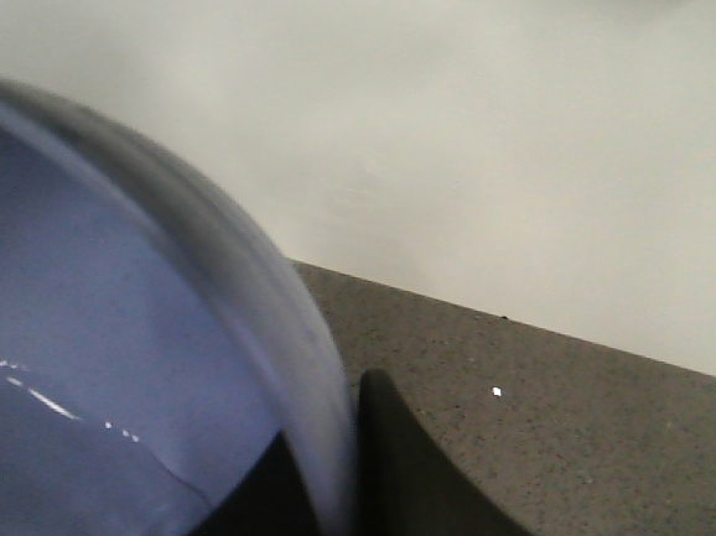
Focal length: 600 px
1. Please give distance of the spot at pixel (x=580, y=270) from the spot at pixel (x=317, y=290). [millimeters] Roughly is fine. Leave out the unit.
177
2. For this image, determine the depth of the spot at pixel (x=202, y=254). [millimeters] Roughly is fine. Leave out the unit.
74
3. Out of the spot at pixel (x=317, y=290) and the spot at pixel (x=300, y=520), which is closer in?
spot at pixel (x=300, y=520)
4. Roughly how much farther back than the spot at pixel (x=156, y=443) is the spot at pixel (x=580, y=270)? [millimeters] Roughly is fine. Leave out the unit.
246
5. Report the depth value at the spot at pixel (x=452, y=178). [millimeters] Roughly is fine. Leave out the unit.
349
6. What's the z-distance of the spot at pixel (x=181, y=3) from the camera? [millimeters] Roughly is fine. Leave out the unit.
278
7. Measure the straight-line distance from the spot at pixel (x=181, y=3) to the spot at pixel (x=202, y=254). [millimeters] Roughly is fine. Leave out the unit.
245
